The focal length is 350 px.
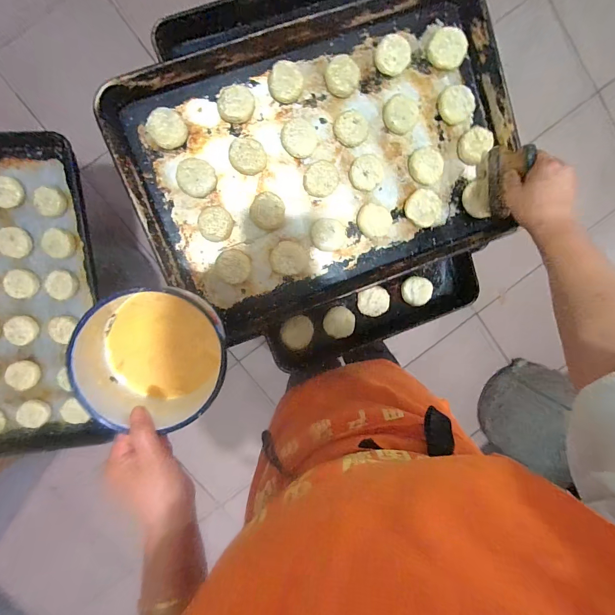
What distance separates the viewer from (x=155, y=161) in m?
0.545

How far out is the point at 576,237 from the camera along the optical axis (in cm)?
37.4

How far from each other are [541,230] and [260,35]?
18.61 inches

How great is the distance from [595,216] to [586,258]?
128.6 cm

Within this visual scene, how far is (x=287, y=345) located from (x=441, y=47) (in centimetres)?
55.3

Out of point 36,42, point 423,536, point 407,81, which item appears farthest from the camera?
point 36,42

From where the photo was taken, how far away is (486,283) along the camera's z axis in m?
1.274

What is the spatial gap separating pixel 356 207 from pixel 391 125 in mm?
142

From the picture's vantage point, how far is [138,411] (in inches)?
14.32

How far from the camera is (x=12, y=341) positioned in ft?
2.303

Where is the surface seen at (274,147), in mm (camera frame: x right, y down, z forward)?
(-55, -265, 562)

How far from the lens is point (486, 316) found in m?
1.292

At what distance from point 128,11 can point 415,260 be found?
4.154ft

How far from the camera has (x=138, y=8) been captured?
1096mm

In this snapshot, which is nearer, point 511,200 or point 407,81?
point 511,200

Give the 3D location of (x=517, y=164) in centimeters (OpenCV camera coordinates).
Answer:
(28.9, -19.8, 46.8)

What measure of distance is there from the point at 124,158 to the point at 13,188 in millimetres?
317

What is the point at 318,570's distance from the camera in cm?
17.3

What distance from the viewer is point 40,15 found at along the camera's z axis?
41.29 inches

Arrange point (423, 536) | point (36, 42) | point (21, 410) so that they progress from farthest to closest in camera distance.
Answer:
point (36, 42)
point (21, 410)
point (423, 536)

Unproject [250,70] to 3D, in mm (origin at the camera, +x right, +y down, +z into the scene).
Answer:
(-88, -370, 530)
